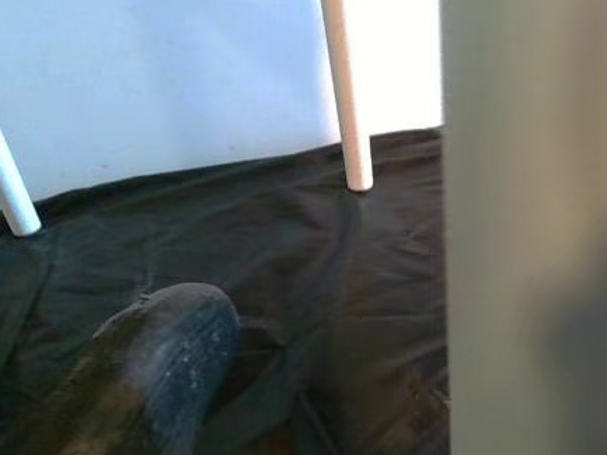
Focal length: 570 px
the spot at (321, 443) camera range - 11.1 inches
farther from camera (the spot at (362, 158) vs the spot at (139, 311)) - the spot at (362, 158)
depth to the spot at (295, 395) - 12.5 inches
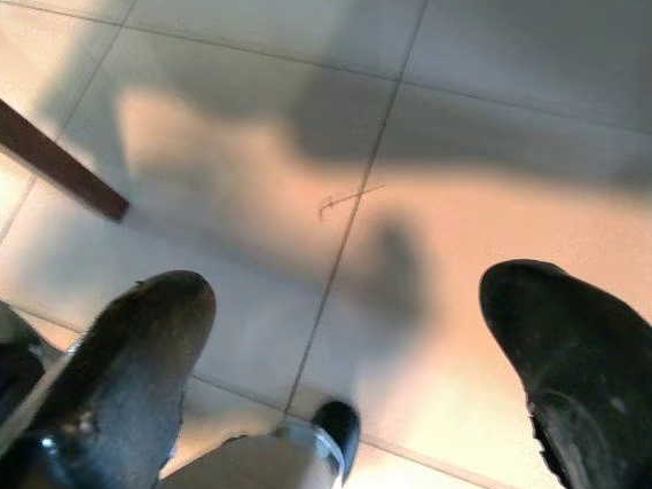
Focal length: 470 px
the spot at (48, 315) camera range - 28.0 inches
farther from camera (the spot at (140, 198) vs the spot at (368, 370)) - the spot at (140, 198)
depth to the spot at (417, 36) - 32.1 inches
